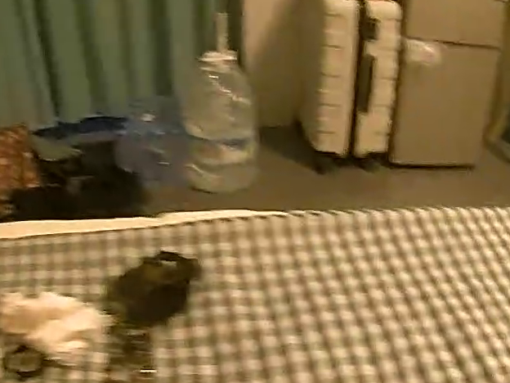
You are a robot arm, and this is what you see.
Prompt: Rotating the image by a half turn, which half holds the white tissue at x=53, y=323, right or left? Answer in JSON.
Response: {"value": "right"}

Prompt: In which direction, right or left, would the white tissue travel across the frame if it were brought toward the middle? Answer in JSON.
Response: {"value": "right"}

